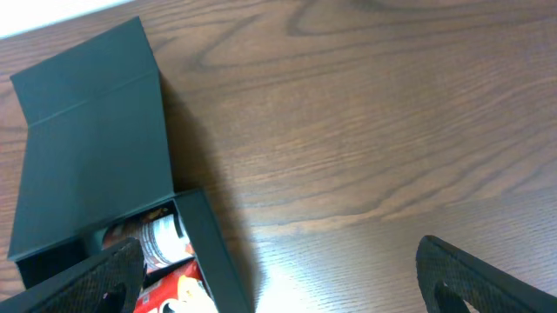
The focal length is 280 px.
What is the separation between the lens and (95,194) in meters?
0.310

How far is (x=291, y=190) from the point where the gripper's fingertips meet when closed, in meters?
0.262

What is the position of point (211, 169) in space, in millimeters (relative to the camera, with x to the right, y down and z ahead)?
(-83, 19, 365)

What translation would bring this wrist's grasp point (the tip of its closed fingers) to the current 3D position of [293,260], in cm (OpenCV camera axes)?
(2.3, 9.8, 26.1)

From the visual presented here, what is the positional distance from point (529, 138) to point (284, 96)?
0.295m

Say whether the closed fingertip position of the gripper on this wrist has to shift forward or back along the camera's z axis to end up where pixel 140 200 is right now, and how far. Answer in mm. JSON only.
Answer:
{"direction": "forward", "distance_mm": 195}

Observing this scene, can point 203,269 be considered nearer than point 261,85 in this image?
Yes

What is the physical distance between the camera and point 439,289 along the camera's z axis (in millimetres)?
79

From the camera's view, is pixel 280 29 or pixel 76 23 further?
pixel 76 23

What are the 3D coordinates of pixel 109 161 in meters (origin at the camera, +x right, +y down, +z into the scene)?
(-0.192, 0.007, 0.324)

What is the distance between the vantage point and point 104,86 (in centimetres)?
37.8

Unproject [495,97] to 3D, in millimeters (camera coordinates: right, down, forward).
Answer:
(262, -68, 333)

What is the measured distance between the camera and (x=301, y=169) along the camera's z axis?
13.96 inches

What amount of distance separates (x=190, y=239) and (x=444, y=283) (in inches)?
9.87

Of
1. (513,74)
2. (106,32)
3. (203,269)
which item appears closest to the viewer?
(203,269)

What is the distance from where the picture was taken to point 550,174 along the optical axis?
0.327 m

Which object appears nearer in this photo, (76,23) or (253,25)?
(253,25)

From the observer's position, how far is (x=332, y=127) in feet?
1.152

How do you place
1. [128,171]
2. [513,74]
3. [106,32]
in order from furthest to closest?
[106,32], [513,74], [128,171]

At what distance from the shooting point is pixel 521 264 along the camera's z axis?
33.0 centimetres

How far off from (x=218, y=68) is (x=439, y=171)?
302mm

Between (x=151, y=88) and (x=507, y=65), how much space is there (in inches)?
17.10

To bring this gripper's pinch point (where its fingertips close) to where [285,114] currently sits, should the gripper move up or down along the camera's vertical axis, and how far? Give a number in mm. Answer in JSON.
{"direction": "up", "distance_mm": 86}

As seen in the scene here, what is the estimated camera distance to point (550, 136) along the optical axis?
0.327m

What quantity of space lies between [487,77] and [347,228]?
246 mm

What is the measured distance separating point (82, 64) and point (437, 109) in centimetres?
46.6

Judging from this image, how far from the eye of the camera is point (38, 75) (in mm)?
388
